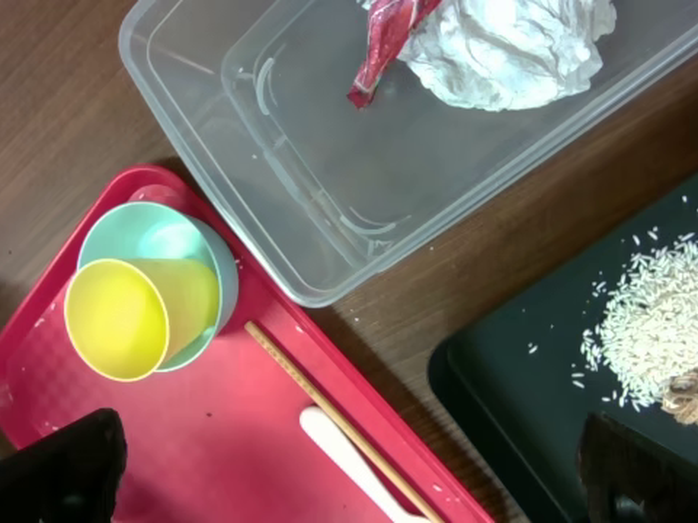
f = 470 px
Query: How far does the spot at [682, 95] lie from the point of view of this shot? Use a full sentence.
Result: From the lens, the spot at [682, 95] is about 10.7 in away.
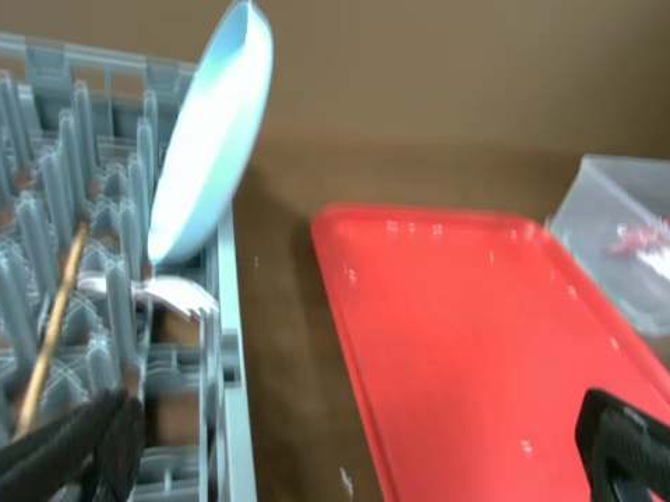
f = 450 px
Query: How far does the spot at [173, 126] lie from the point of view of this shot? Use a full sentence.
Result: From the lens, the spot at [173, 126] is about 17.9 in away.
